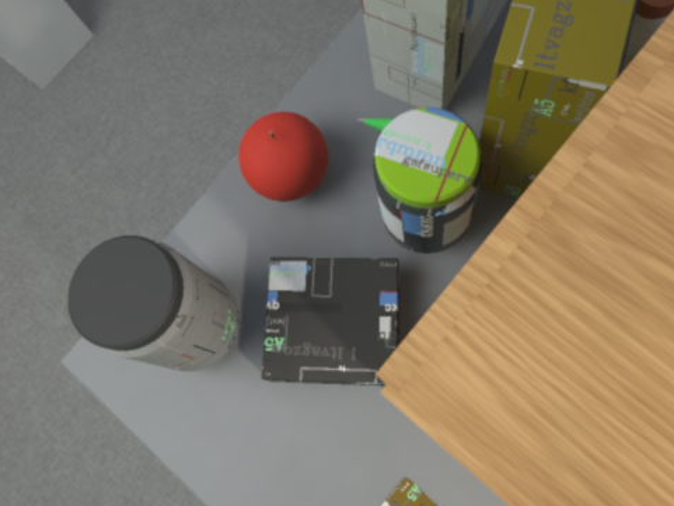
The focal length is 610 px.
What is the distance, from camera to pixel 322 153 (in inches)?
18.26

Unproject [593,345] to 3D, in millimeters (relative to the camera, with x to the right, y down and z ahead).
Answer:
(81, 29, 198)

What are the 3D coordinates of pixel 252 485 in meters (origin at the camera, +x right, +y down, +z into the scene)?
(-0.060, 0.167, 0.449)

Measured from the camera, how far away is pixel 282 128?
0.45 meters

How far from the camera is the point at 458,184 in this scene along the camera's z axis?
368 millimetres

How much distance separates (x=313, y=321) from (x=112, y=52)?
1.36 m

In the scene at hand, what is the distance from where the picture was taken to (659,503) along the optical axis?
0.18 meters

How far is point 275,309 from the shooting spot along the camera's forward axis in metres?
0.45

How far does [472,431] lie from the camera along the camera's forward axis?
0.20 metres

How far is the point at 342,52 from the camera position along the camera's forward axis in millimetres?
536

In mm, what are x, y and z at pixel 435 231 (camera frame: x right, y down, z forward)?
(67, -15, 418)

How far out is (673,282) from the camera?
0.20 meters

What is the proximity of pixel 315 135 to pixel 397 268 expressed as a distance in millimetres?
117

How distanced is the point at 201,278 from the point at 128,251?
0.174 feet

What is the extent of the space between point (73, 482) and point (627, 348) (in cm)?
131.6

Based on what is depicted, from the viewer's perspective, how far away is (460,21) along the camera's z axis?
1.365ft
